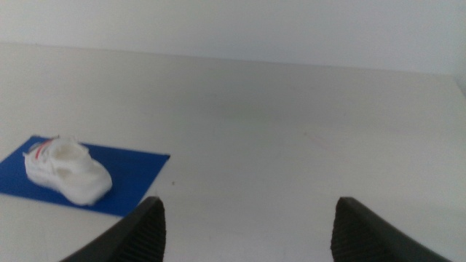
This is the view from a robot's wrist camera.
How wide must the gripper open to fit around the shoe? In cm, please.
5.5 centimeters
